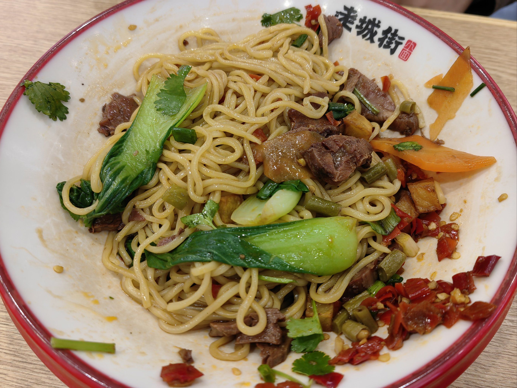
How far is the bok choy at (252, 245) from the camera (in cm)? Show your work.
Edges: (145, 257), (358, 242)
Actual size: about 8.8 cm
Apparent size = sqrt((358 - 145)^2 + (257 - 242)^2) = 214 px
Focal length: about 400 px
Depth = focal length * actual size / apparent size = 400 * 8.8 / 214 = 16.4 cm
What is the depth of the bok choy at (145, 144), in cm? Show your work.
Edges: (185, 66), (87, 223)
Actual size: about 9.2 cm
Apparent size = sqrt((185 - 87)^2 + (223 - 66)^2) = 185 px
Depth = focal length * actual size / apparent size = 400 * 9.2 / 185 = 19.9 cm
